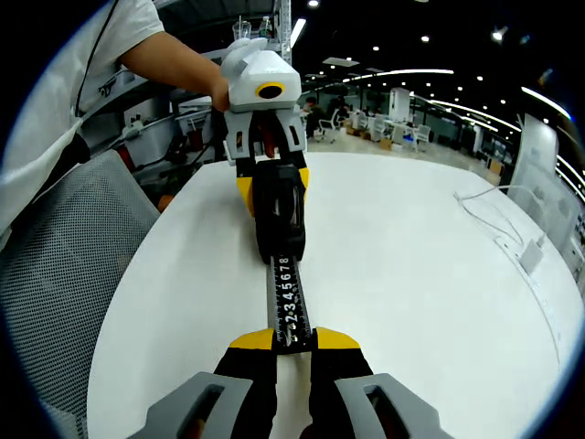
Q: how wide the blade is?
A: 0.8 inches
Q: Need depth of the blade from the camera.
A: 4.7 inches
